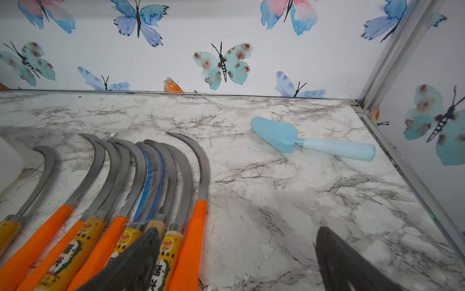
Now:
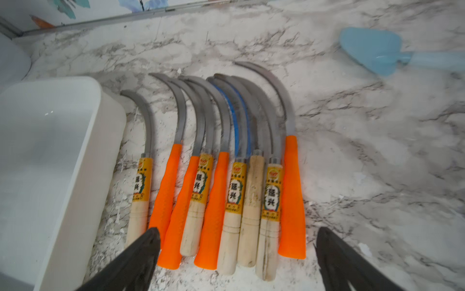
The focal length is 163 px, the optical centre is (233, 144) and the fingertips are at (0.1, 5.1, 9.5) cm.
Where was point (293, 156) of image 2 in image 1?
[199, 223]
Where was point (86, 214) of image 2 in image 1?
out of view
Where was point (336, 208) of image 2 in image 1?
out of view
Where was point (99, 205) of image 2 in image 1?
out of view
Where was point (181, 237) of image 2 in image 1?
out of view
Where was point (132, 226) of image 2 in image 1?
out of view
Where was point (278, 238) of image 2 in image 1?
out of view
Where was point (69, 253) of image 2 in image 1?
out of view
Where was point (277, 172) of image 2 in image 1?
[172, 242]
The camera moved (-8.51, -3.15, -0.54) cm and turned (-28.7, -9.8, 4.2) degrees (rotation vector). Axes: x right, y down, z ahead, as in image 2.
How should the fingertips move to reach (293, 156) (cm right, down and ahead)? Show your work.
Same point in image 1: (199, 223)
Lens distortion: small
With the camera's turn undone = (199, 223) rotated by (28.7, 9.8, -4.2) degrees = (232, 136)
Shift in x = 232 − 293 = -61 px
Pixels from centre = 232 − 233 = -1 px
Depth = (focal length × move right − pixels from centre × move ahead) / shift = (163 × (-8.51) − (-1) × (-0.54)) / (-61) = (-1387.13 − 0.54) / (-61) = -1387.67 / (-61) = 22.7 cm
Right of the camera = (x − centre x) × depth / focal length = (293 − 233) × 22.7 / 163 = 8.4 cm
Down from the camera = (y − centre y) × depth / focal length = (156 − 144) × 22.7 / 163 = 1.7 cm
From the fingertips = (right, down, depth) − fingertips = (8.4, 1.7, 22.7) − (0.1, 5.1, 9.5) = (8.3, -3.4, 13.2) cm
If I closed now, would that point be between the fingertips? no
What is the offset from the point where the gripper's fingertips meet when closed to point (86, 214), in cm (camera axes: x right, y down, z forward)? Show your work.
Same point in image 1: out of view, so can't triangulate
Depth ≈ 23.5 cm
Right of the camera ≈ -21.2 cm
Down from the camera ≈ 9.4 cm
From the fingertips = (right, down, depth) − fingertips = (-21.2, 9.4, 23.5) − (0.1, 5.1, 9.5) = (-21.3, 4.3, 14.0) cm
If I closed now, would that point be between the fingertips? no
